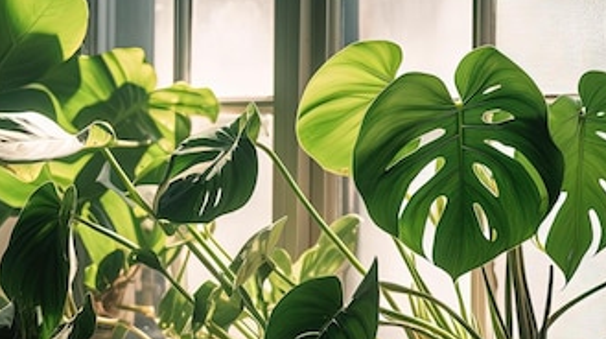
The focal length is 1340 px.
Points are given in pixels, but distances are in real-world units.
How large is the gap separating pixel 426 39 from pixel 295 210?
1.00 ft

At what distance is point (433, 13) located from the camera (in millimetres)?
1765

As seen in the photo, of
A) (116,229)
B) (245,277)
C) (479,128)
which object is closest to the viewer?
(479,128)

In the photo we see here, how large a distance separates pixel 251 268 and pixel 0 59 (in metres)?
0.48

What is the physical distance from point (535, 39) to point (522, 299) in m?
0.41

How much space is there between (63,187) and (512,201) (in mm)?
706

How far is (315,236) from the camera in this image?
1873 millimetres

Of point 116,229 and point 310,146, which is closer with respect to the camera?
point 310,146

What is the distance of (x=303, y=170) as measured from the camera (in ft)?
6.12

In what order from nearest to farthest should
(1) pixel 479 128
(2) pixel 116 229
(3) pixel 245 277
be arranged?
(1) pixel 479 128, (3) pixel 245 277, (2) pixel 116 229

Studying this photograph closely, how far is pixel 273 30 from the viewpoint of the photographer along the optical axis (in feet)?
6.40

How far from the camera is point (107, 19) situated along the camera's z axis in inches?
87.3

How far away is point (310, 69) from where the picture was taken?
1.88 metres

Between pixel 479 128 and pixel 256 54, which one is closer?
pixel 479 128

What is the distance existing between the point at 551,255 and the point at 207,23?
885mm

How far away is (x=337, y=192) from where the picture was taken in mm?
1865

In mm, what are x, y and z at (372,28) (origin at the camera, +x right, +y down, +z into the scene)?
(95, -193, 1846)

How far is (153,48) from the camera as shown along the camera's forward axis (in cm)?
213

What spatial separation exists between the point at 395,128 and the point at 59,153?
0.34 metres

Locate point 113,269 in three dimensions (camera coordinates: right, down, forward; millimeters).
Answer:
(-244, 129, 1708)

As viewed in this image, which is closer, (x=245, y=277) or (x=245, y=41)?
(x=245, y=277)

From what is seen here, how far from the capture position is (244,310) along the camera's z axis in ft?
5.34

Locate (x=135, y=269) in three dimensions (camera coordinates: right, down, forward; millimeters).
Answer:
(-253, 152, 2008)
